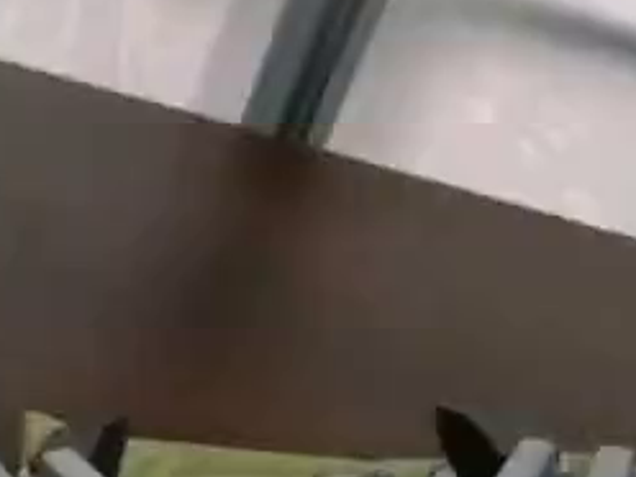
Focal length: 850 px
> camera to pixel <280, 365> distance pls
about 46.7 cm
> which is deeper pixel <39, 214> or pixel <583, 96>
pixel <583, 96>
> Next: depth of pixel <596, 193> minus depth of pixel <380, 452>.
about 59.5 cm
> Compared with pixel <226, 224>, is pixel <237, 352> closer to the camera?
yes
> Distance, pixel <380, 452> to pixel <583, 96>?
about 64.6 cm
> Report the point-to-point distance between pixel <280, 365> and pixel <596, 193>.
about 67.7 cm
